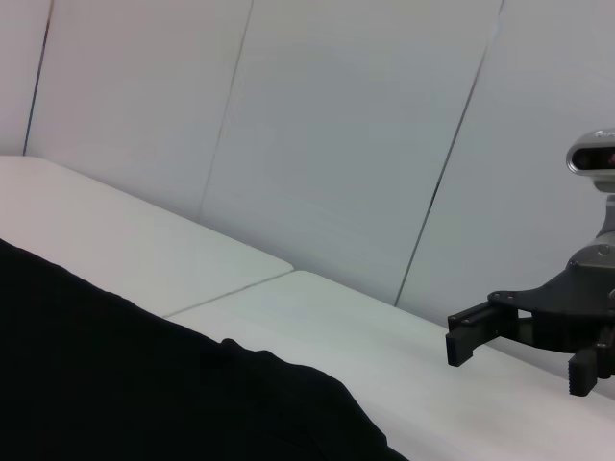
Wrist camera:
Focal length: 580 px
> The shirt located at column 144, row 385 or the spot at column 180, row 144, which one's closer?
the shirt located at column 144, row 385
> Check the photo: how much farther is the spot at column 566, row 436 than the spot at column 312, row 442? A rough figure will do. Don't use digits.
one hundred seventy-seven millimetres
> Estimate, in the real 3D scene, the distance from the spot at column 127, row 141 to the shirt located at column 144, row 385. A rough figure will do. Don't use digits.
six hundred eighty-seven millimetres
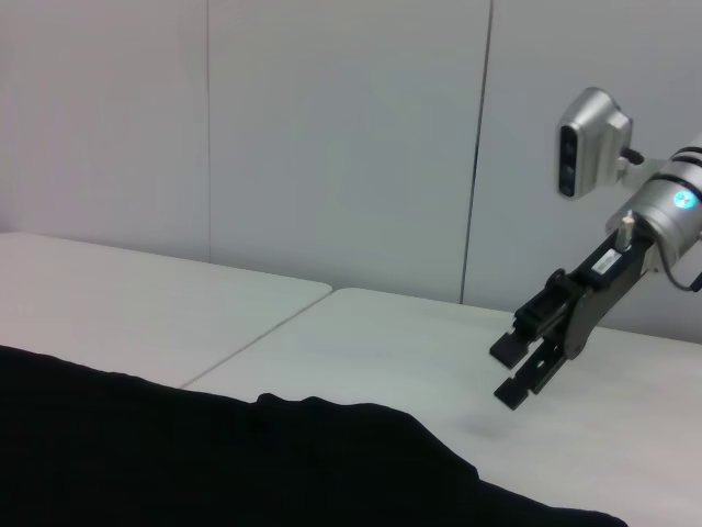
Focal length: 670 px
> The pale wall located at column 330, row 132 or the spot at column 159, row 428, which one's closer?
the spot at column 159, row 428
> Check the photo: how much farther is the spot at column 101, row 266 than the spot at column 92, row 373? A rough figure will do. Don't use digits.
three hundred sixty-three millimetres
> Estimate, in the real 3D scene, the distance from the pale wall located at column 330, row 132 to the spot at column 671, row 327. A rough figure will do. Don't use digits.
four hundred eighty-one millimetres
